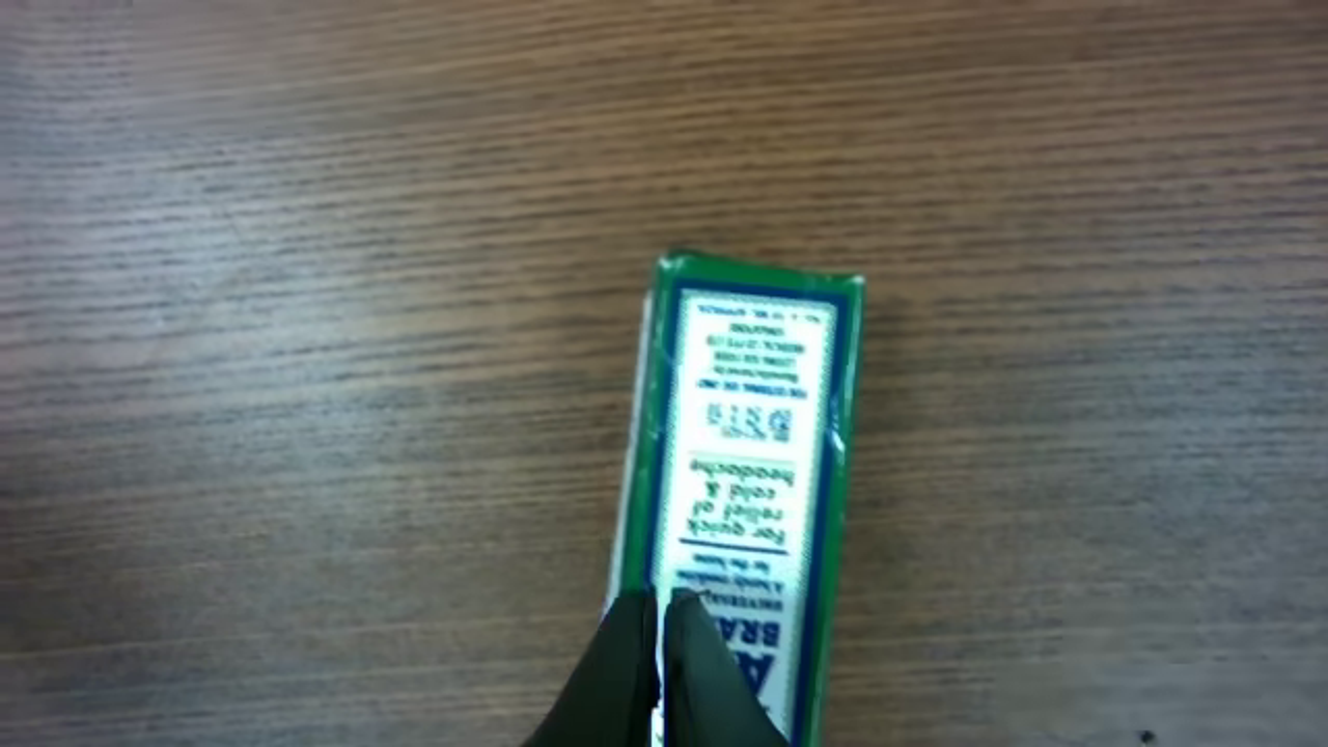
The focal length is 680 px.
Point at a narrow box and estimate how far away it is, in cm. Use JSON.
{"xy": [735, 486], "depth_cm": 10.3}
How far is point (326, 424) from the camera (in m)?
0.13
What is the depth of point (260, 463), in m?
0.13
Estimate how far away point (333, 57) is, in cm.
13.2
